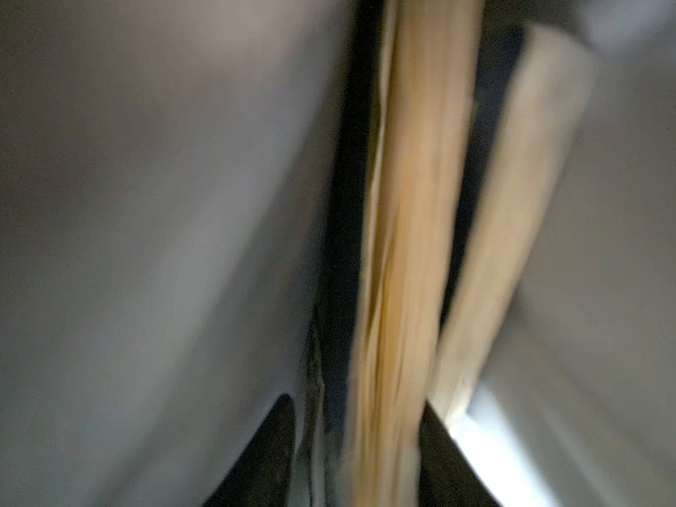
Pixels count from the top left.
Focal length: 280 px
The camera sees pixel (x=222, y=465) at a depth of 98 millimeters.
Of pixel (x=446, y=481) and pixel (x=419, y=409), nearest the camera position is pixel (x=446, y=481).
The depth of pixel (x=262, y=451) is 72 millimeters.
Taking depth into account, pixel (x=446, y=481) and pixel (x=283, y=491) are 49 millimeters apart.
